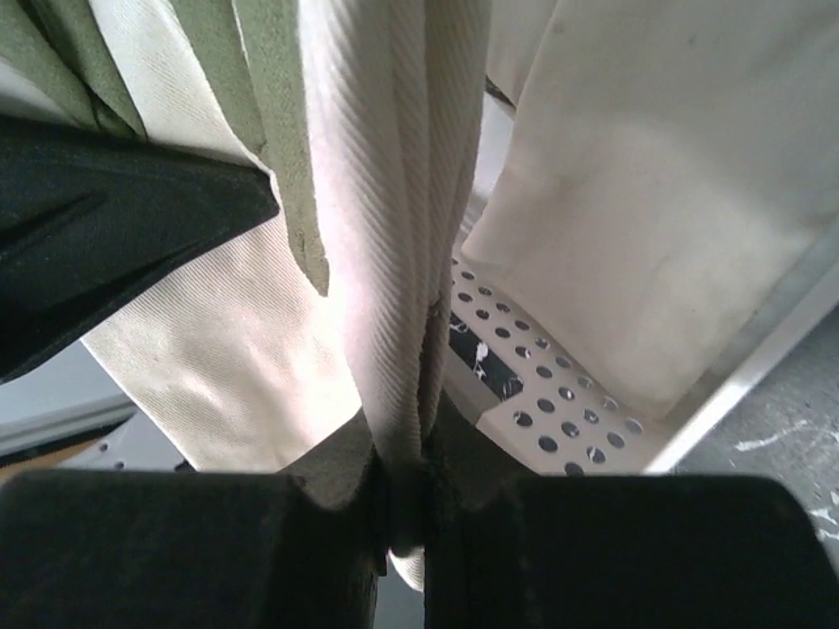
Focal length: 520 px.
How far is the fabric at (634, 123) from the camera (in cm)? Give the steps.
True span: about 13.4 cm
Edges: (539, 44), (797, 260)
Span in pixels = sqrt((797 - 539)^2 + (260 - 44)^2) = 336 px
Depth = focal length * true span / span in pixels = 520 * 13.4 / 336 = 20.7 cm
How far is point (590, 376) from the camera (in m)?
0.253
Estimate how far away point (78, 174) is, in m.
0.099
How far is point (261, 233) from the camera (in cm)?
12.7
